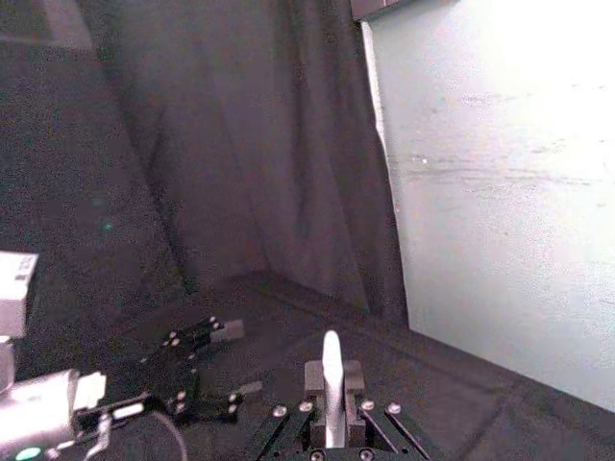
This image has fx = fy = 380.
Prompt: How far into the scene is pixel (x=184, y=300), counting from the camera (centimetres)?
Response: 78.2

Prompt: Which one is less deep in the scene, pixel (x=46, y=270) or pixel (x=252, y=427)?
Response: pixel (x=252, y=427)

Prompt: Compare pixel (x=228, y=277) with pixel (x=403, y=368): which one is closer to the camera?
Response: pixel (x=403, y=368)

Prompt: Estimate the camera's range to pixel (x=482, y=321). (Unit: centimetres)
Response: 78.7

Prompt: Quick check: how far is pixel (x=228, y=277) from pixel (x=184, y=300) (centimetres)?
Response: 11.0

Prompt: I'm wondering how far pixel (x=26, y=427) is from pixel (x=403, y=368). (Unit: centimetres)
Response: 37.2

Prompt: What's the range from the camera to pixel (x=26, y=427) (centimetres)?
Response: 28.0

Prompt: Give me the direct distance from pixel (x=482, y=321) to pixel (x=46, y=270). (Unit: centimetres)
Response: 84.7

